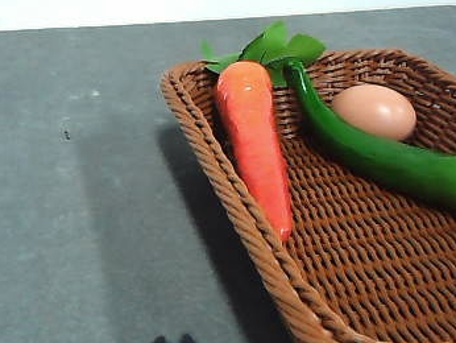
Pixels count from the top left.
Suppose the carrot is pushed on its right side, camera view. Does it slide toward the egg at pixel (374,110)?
No

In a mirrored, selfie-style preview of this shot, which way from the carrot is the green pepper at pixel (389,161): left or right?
Left

